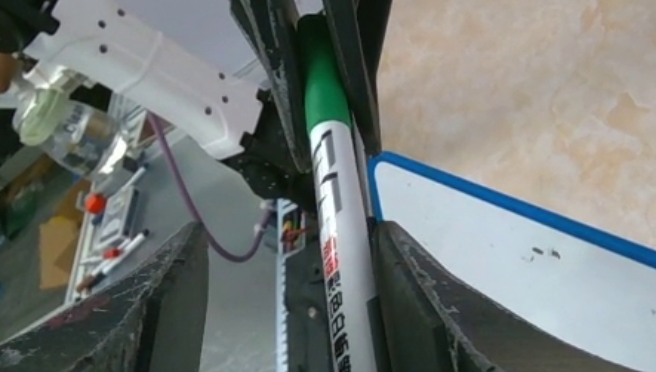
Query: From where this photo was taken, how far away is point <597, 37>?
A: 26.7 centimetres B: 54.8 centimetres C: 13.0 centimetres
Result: B: 54.8 centimetres
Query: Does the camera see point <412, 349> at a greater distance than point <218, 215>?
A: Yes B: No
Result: B: No
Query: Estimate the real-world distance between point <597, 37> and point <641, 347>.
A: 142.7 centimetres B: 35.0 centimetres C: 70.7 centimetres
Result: B: 35.0 centimetres
